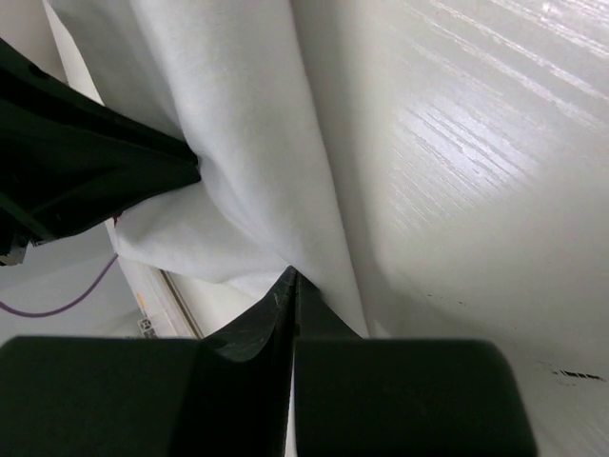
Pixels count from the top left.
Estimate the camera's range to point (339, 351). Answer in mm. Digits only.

33

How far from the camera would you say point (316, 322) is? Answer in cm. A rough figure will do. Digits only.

9

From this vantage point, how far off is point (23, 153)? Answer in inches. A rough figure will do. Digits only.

6

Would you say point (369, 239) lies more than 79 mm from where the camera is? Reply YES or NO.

YES

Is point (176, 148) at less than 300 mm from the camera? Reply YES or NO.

YES

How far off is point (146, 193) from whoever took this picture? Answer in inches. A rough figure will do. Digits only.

8

